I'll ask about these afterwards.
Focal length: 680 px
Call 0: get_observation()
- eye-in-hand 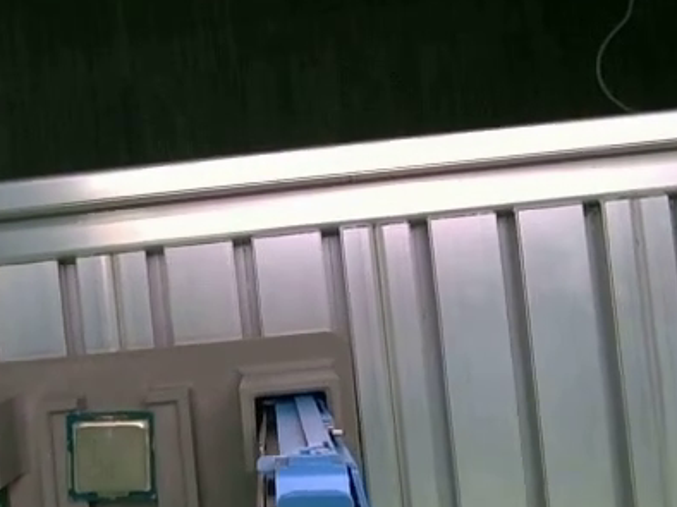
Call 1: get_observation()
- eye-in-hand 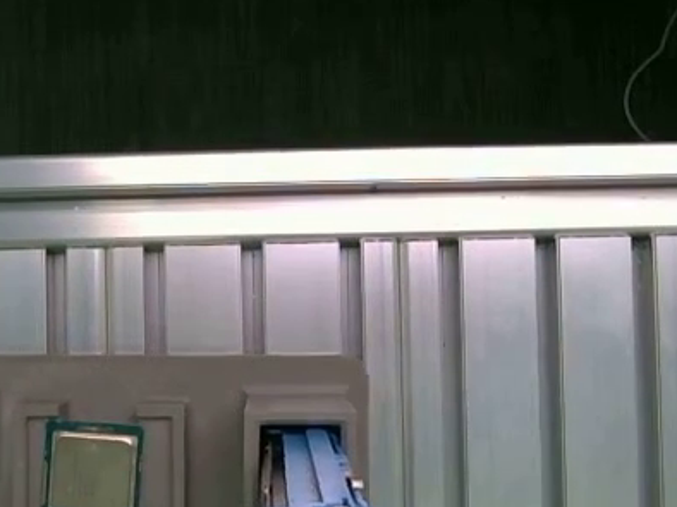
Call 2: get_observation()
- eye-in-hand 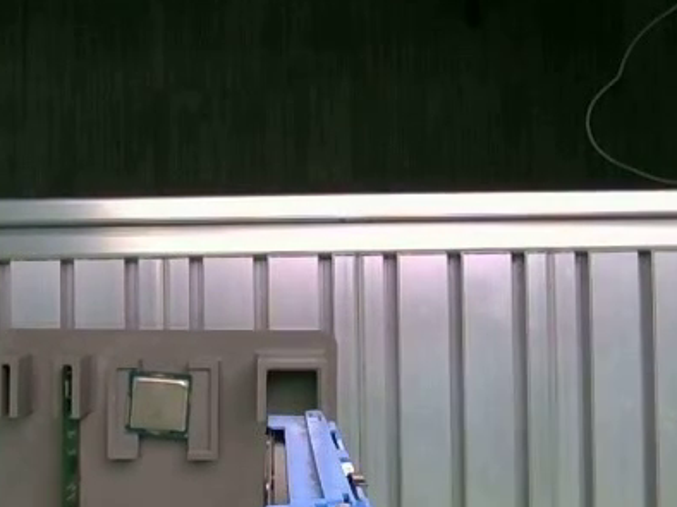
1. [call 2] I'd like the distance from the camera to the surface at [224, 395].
about 399 mm
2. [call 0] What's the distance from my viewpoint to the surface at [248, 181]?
about 302 mm
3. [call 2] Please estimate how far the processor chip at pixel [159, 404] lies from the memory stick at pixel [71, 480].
about 68 mm
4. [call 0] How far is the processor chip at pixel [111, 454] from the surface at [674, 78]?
about 1172 mm
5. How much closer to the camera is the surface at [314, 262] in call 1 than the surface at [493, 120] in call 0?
869 mm
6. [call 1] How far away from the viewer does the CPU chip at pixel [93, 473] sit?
about 242 mm
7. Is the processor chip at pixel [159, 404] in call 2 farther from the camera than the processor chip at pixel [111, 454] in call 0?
yes
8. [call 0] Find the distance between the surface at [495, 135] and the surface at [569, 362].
about 107 mm
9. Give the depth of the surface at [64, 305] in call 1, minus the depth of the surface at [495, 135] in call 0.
-50 mm
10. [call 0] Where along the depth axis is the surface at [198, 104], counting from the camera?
about 1096 mm
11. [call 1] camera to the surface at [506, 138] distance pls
about 1139 mm
